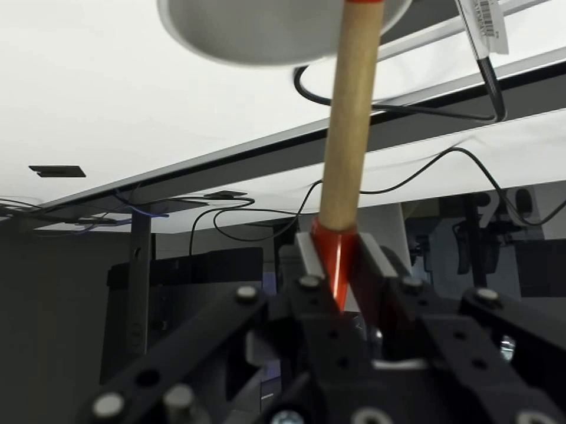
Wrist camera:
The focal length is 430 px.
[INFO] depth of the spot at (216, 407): 10 centimeters
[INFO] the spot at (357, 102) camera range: 15 centimeters
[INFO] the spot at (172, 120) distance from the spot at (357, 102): 40 centimeters
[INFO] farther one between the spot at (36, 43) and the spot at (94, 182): the spot at (94, 182)
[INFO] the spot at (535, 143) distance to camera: 71 centimeters
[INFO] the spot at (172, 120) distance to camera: 51 centimeters
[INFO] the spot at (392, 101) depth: 49 centimeters
